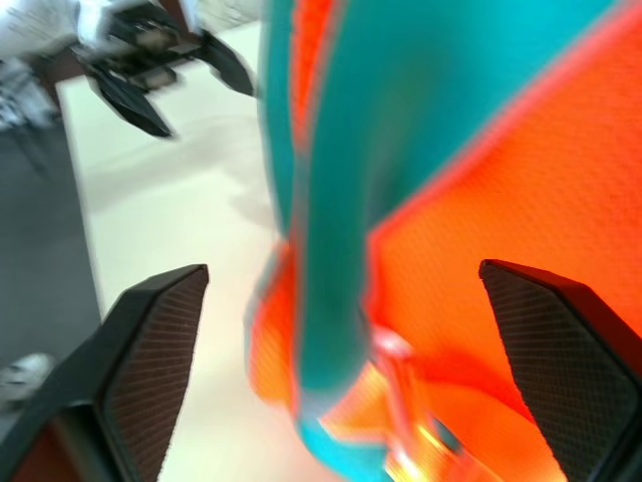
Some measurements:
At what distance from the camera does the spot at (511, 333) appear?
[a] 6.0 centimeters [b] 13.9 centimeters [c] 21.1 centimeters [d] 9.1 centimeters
[d] 9.1 centimeters
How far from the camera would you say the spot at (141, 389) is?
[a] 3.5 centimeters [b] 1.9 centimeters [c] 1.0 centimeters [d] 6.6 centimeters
[d] 6.6 centimeters
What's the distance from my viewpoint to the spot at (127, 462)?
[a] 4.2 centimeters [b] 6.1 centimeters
[b] 6.1 centimeters
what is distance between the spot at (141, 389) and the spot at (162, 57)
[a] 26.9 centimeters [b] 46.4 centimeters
[a] 26.9 centimeters
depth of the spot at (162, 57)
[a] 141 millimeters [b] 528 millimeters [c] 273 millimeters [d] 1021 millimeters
[c] 273 millimeters
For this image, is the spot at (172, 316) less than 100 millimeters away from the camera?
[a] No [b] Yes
[b] Yes
